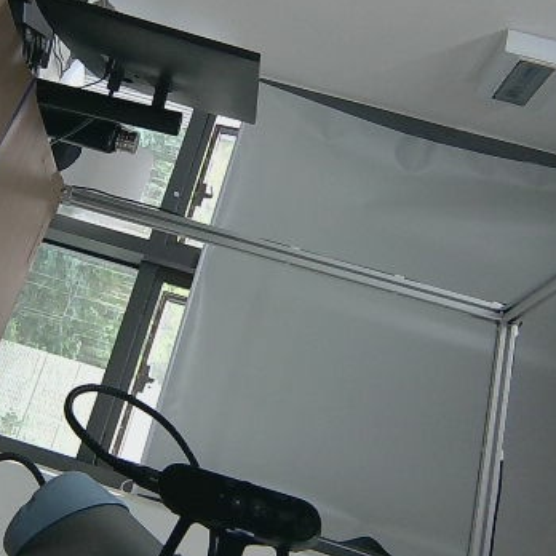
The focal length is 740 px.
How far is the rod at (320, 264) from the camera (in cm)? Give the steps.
True size ≈ 88.0 cm
Opposite edges: (63, 192), (501, 315)
Size in the image = √((501 - 63)² + (315 - 192)²) = 455 px
Depth = focal length × true size / size in the image = 740 × 88.0 / 455 = 143.1 cm
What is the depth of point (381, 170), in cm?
299.8
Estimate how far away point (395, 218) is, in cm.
293.3
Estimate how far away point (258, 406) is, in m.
2.639
